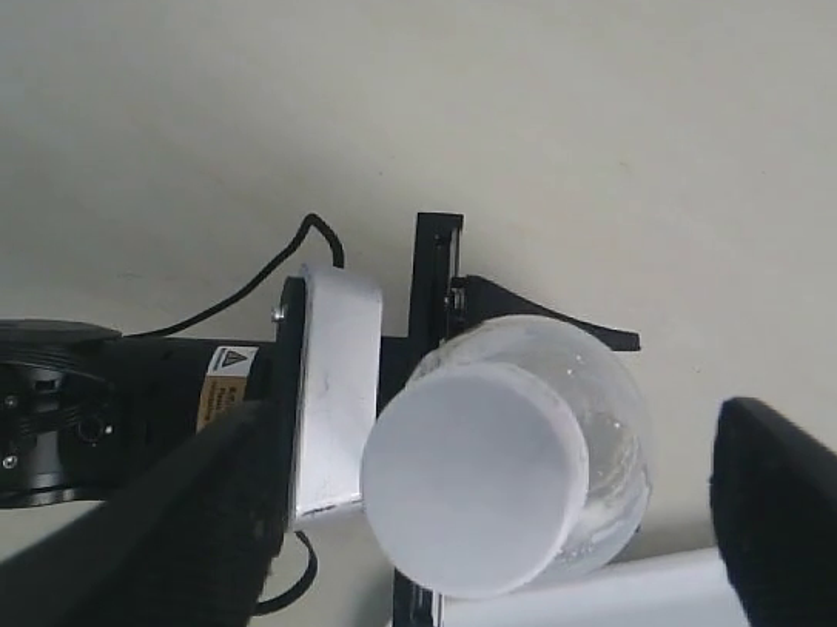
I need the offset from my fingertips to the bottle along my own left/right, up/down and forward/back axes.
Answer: Right by 0.1 cm, then down by 1.1 cm, then forward by 1.0 cm
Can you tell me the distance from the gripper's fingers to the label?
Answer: 18.6 cm
